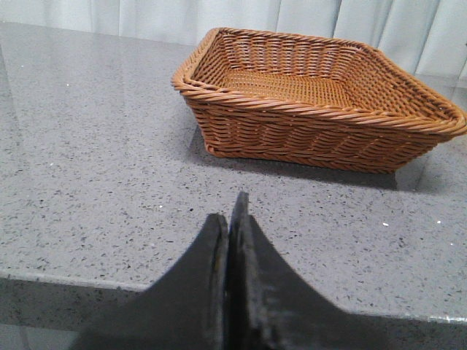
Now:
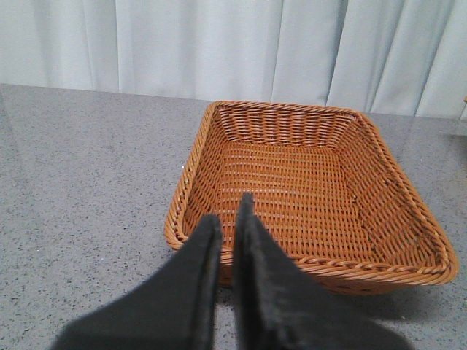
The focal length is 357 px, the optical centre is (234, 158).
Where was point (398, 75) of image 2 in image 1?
[399, 28]
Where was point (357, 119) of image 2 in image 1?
[362, 48]
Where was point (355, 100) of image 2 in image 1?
hidden
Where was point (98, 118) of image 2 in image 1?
[97, 49]
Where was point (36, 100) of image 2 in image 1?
[33, 34]
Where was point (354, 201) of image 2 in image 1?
hidden
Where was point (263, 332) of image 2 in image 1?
on the gripper
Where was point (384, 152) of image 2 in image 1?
[391, 65]
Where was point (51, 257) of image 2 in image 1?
[48, 129]
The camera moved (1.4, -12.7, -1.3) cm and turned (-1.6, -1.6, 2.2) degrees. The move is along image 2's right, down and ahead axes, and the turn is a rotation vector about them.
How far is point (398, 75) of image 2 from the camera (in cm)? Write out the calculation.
In image 1: (399, 28)
Lens distortion: small
Without the rotation = (399, 28) rotated by (1.6, 1.6, -2.2) degrees = (408, 8)
Disparity in y = 8 − 75 = -67 px
Pixels from centre = 8 − 158 = -150 px
Depth = (focal length × move down − pixels from centre × move ahead) / disparity = (357 × (-12.7) − (-150) × (-1.3)) / (-67) = (-4533.9 − 195) / (-67) = -4728.9 / (-67) = 70.6 cm
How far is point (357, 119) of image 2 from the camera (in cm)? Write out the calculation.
In image 1: (362, 48)
Lens distortion: small
Without the rotation = (362, 48) rotated by (1.6, 1.6, -2.2) degrees = (370, 31)
Disparity in y = 31 − 119 = -88 px
Pixels from centre = 31 − 158 = -127 px
Depth = (focal length × move down − pixels from centre × move ahead) / disparity = (357 × (-12.7) − (-127) × (-1.3)) / (-88) = (-4533.9 − 165.1) / (-88) = -4699 / (-88) = 53.4 cm
